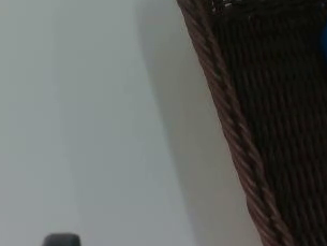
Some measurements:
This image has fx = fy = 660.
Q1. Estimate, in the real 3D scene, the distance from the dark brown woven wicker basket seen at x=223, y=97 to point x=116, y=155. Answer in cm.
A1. Around 9.5 centimetres.

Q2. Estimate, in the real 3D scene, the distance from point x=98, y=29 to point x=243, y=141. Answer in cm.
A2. Around 19.9 centimetres.

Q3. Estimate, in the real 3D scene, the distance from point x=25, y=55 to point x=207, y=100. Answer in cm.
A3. Around 15.2 centimetres.

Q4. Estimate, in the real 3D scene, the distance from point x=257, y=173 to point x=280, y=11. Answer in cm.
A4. Around 21.1 centimetres.

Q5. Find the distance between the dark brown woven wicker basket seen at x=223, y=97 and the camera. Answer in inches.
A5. Around 16.8 inches.

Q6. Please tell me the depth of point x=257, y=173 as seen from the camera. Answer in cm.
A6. Around 39.3 centimetres.

